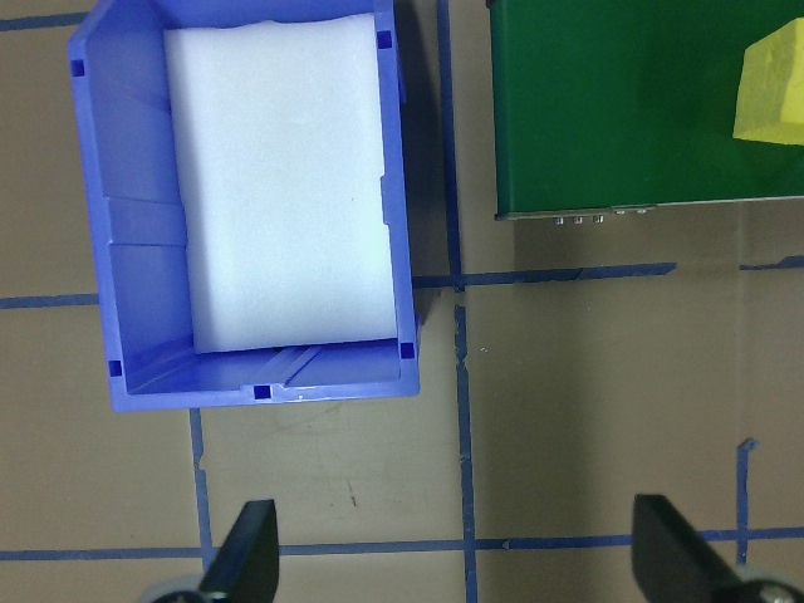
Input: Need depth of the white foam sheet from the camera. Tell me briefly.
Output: Roughly 461 mm from the viewpoint.
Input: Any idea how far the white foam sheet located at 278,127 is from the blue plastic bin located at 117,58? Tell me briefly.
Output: Estimated: 119 mm.
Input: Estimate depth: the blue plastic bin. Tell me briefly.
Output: Somewhere near 392 mm.
